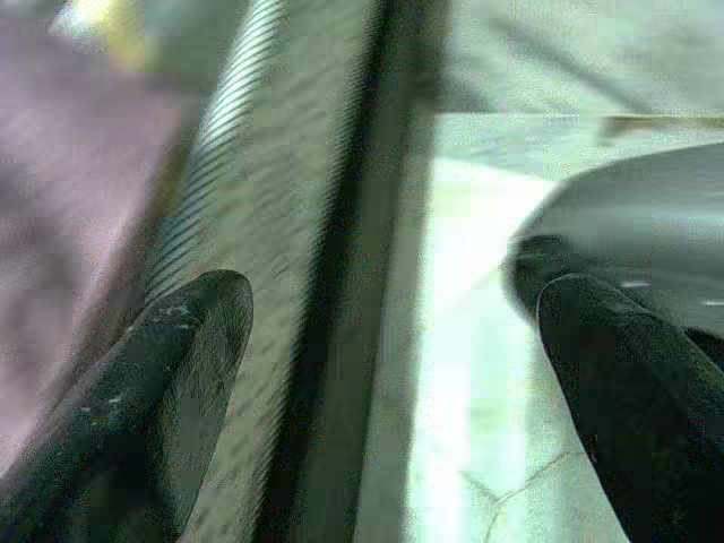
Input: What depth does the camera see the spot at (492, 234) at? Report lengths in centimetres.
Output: Approximately 56.8cm
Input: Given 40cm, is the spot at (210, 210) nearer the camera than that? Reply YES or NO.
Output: YES
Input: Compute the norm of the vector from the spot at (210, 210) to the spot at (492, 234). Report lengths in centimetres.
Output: Approximately 46.2cm
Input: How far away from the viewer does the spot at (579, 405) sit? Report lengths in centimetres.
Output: Approximately 8.4cm
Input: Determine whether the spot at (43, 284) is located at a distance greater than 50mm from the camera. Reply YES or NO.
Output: YES
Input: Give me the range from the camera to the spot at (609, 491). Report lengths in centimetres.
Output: Approximately 7.4cm
